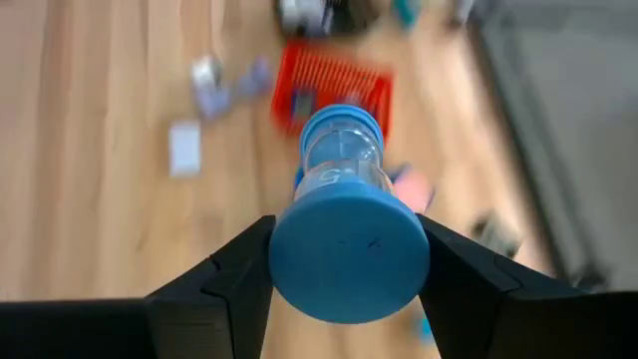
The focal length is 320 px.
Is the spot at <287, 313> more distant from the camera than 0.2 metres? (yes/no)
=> yes
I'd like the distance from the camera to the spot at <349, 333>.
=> 0.386 metres
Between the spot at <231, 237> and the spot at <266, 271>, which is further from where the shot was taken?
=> the spot at <231, 237>
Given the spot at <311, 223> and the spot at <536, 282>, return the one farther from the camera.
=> the spot at <311, 223>
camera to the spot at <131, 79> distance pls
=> 0.428 metres
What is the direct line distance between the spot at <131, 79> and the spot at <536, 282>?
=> 0.490 metres
